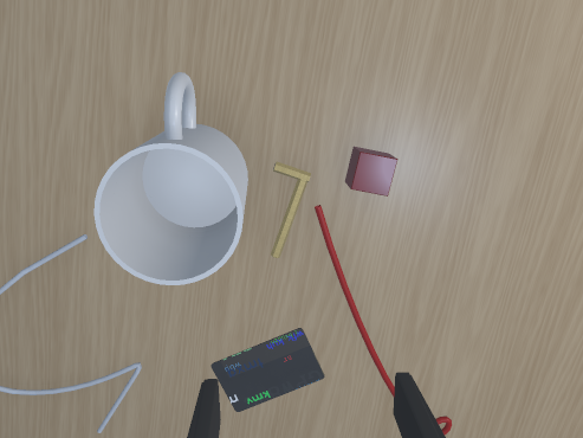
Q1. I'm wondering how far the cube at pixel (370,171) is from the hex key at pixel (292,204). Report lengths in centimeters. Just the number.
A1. 6.5

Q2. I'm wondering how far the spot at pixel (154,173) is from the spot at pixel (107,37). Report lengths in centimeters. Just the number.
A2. 10.1

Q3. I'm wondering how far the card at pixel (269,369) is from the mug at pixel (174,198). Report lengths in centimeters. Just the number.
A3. 17.0

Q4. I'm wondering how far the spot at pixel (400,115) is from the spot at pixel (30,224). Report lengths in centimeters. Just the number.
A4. 29.8

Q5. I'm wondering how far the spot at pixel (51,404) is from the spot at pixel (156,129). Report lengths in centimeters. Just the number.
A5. 26.1

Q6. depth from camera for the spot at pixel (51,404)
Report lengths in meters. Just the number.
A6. 0.428

